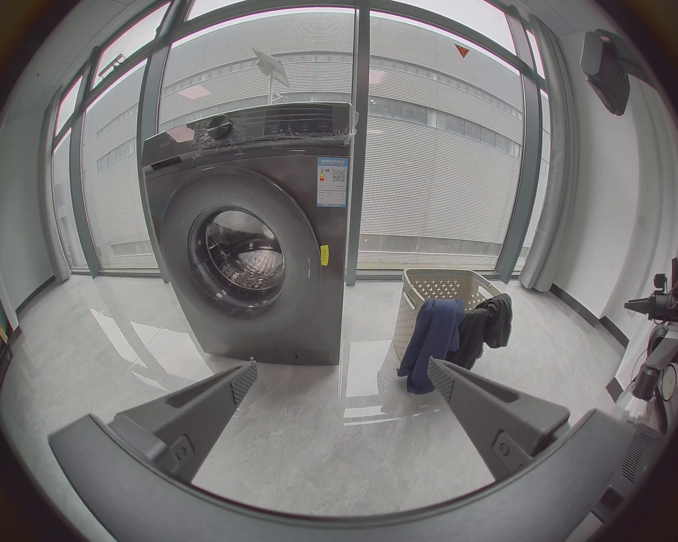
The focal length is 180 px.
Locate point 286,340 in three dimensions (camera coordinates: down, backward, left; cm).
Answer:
(24.2, -60.2, 17.9)

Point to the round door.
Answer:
[236, 257]

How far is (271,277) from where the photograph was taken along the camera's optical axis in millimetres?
511

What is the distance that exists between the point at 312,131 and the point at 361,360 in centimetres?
79.3

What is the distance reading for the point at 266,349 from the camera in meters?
0.627

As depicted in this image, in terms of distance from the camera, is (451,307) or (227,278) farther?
(227,278)

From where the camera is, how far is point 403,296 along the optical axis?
69.0 centimetres

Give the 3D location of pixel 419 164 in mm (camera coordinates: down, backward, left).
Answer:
(-711, -1064, -540)

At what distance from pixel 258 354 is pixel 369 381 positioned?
0.442m

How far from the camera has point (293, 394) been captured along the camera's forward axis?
572 millimetres

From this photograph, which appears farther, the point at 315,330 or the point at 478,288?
the point at 478,288

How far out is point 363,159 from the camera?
906 millimetres

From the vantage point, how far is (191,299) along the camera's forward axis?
1.638ft

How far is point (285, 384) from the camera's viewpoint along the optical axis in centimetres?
60.7

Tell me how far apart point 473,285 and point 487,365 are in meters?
0.391

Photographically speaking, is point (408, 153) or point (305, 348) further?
point (408, 153)

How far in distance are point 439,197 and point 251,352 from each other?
57.40 inches

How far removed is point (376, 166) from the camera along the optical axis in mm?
1065
